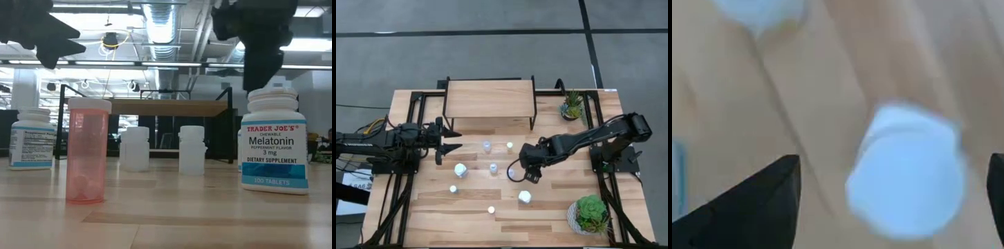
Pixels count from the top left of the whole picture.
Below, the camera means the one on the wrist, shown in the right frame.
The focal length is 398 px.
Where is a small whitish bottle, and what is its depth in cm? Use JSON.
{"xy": [906, 185], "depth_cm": 13.8}
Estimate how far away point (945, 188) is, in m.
0.138
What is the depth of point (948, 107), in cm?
22.1
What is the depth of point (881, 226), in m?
0.141
